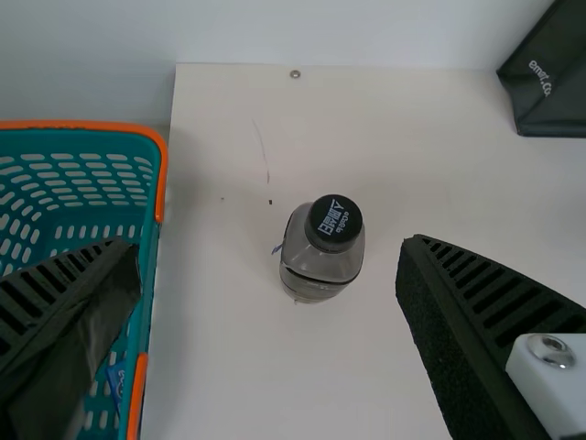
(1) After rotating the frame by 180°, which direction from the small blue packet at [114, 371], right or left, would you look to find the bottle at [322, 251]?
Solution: left
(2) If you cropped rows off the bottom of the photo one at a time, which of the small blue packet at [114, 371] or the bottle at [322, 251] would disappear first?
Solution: the small blue packet
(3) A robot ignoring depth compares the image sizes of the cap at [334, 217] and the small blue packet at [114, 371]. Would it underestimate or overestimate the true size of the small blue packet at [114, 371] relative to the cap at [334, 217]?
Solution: underestimate
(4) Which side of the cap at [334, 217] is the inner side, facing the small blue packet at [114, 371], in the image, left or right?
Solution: left
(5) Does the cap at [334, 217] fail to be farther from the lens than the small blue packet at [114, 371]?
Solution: yes
